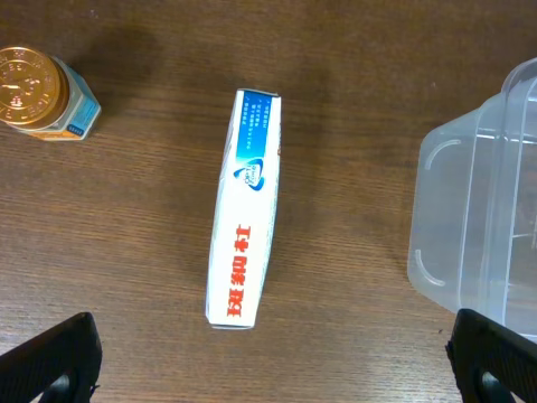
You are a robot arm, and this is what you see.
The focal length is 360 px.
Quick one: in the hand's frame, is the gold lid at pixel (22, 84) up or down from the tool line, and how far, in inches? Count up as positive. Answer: 1.9
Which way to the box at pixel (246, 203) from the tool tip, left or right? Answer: left
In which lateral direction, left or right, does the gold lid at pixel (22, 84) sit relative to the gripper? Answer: left
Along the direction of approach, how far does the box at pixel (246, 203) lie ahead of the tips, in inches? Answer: 3.8
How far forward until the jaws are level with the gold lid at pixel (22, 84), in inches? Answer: 4.3
